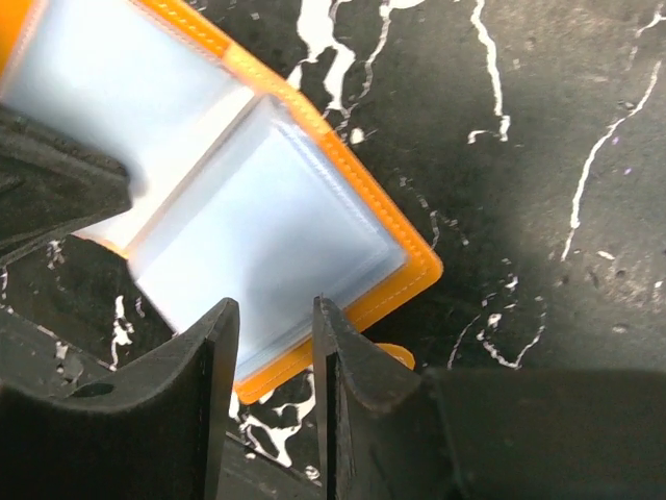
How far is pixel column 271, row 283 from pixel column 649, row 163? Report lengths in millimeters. About 115 millimeters, straight-line.
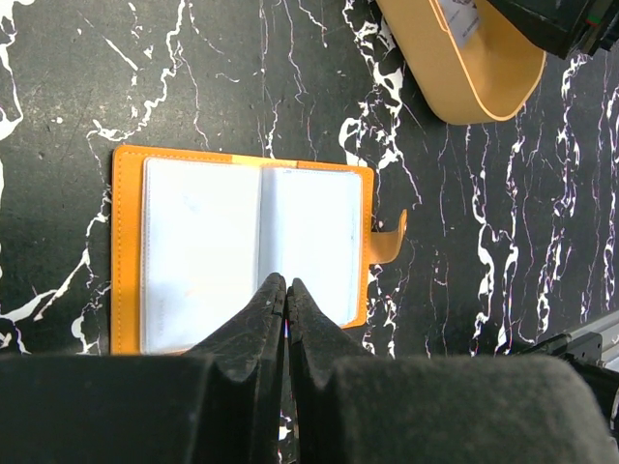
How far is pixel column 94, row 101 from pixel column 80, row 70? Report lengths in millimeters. About 14 millimeters, straight-line.
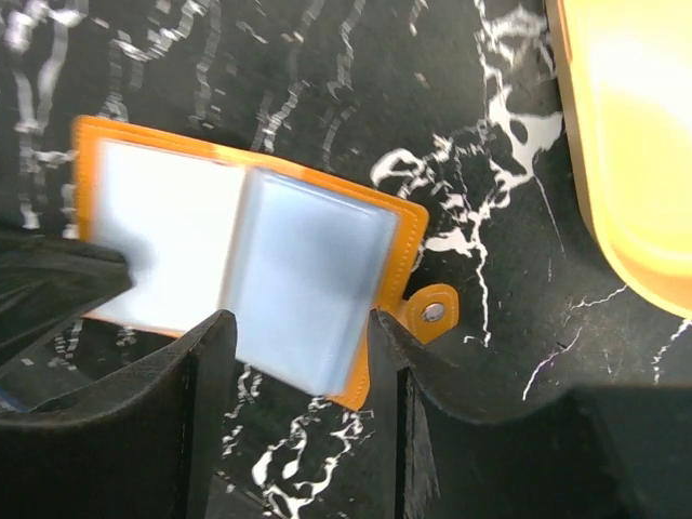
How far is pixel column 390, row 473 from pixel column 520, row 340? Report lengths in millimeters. About 117 millimeters, straight-line.
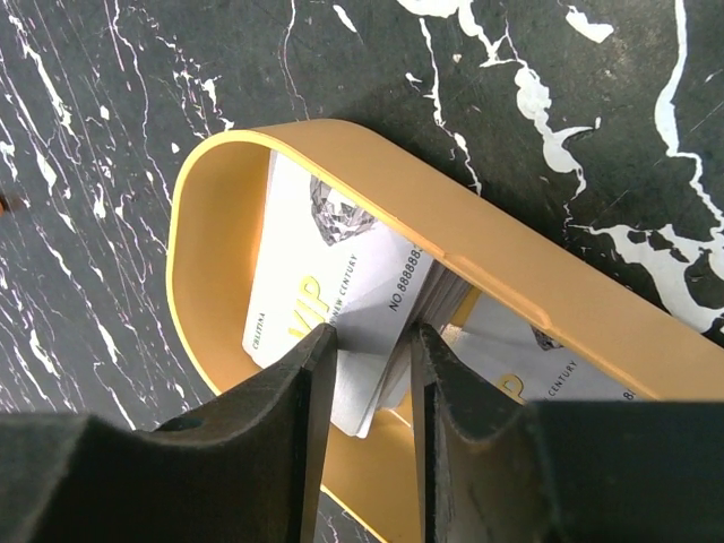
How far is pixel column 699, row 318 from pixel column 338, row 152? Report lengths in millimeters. About 99 millimeters, straight-line.
